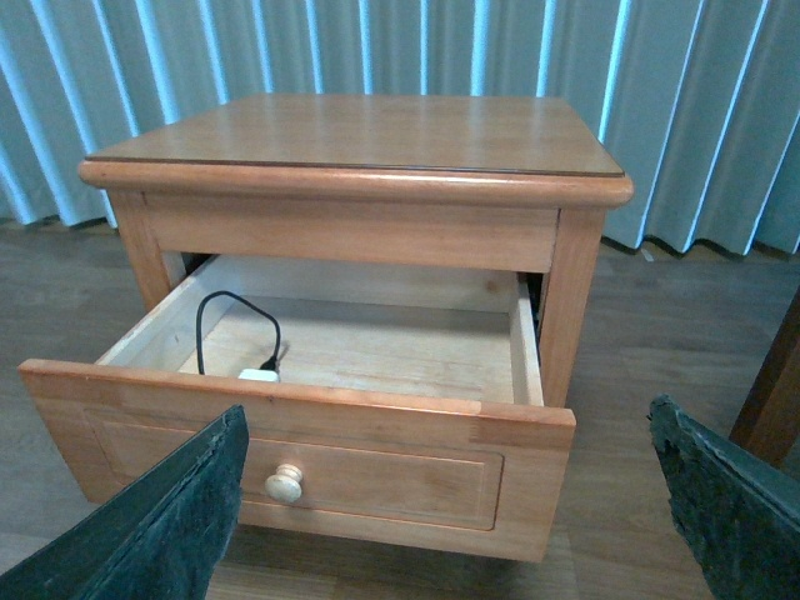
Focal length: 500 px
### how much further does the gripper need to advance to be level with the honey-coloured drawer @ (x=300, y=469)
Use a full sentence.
The forward distance from the fingertips along the gripper's axis to the honey-coloured drawer @ (x=300, y=469) is 16.5 centimetres.

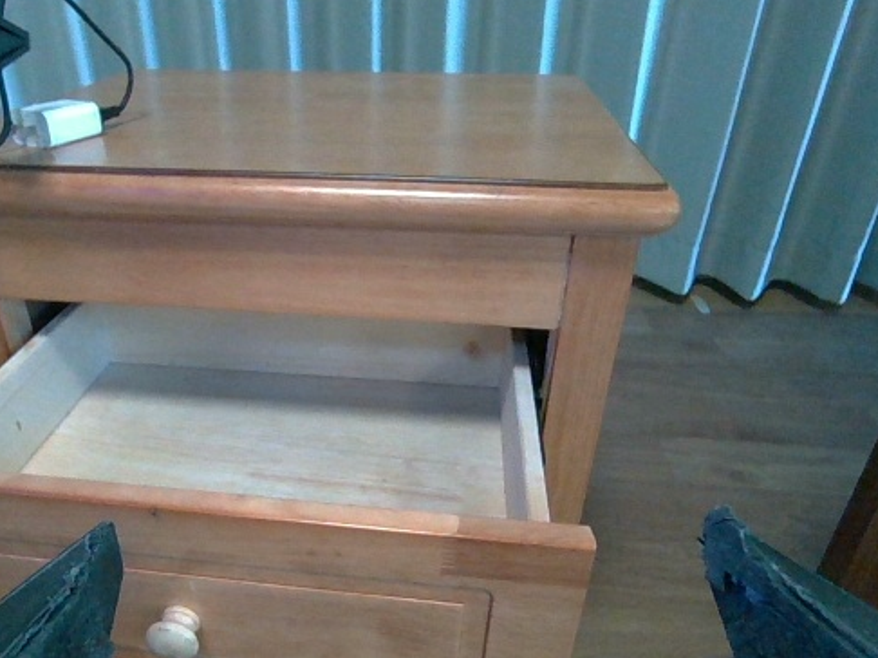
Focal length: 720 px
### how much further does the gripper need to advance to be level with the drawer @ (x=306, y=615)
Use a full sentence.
The forward distance from the fingertips along the gripper's axis to the drawer @ (x=306, y=615) is 15.6 centimetres.

